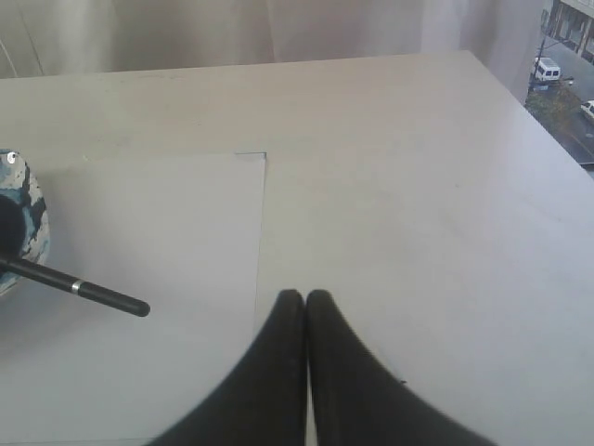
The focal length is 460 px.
If someone blew on the brush handle at x=25, y=268 from the side facing the middle of the photo, which way would it drift in the image, right or left? left
If you kept only the pixel columns with index above width / 2, would the part of the paper at x=161, y=231 still be visible? no
